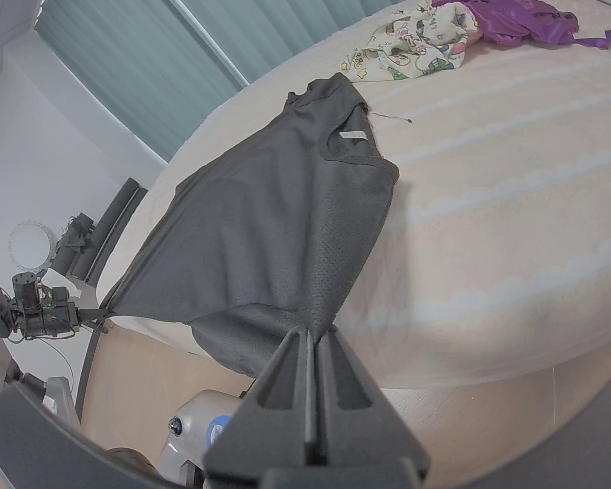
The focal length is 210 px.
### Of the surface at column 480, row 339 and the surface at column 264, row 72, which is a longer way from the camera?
The surface at column 264, row 72

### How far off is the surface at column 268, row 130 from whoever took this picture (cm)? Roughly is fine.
41cm

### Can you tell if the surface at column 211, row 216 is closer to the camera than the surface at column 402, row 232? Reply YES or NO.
NO

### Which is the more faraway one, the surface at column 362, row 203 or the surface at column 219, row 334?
The surface at column 219, row 334

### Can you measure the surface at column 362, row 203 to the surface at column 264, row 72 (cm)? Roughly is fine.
182cm

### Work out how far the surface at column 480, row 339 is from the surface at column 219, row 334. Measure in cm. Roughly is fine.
21cm

